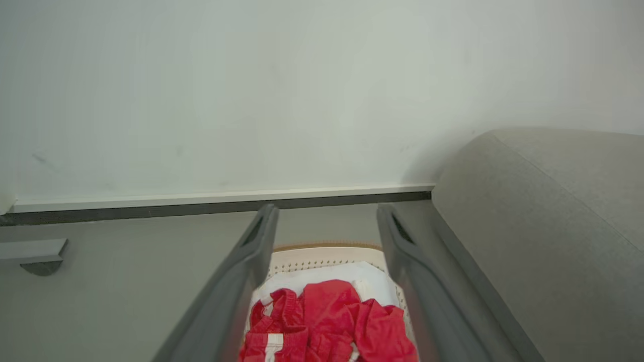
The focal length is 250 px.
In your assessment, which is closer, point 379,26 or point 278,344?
point 278,344

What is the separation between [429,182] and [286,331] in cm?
63.6

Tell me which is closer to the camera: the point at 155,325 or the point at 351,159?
the point at 155,325

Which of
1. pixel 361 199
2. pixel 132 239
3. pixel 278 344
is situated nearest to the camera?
pixel 278 344

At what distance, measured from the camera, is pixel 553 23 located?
53.6cm

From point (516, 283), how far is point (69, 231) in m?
0.972

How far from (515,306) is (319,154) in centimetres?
51.6

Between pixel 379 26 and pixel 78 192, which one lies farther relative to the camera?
pixel 78 192

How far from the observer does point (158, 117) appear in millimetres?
483

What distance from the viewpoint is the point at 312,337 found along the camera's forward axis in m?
0.363

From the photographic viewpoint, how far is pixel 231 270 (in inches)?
2.92

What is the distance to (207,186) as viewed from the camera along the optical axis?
616 mm

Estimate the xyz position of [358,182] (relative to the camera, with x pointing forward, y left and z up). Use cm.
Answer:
(73.1, -10.5, 2.4)

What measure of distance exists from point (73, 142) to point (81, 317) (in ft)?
1.118

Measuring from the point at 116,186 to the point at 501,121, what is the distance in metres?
1.018

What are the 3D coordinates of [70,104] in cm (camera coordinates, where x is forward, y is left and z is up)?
(43.0, 46.3, 15.8)

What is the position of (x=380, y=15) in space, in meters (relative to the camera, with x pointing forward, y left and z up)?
(0.456, -0.107, 0.329)

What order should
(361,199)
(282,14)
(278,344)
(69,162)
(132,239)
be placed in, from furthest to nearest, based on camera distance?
(361,199) > (132,239) > (69,162) > (282,14) > (278,344)

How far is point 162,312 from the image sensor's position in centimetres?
46.8

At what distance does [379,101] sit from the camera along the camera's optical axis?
0.574 m

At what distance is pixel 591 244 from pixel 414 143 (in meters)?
0.420

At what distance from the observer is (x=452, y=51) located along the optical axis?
533 millimetres

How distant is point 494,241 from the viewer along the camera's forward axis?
491mm
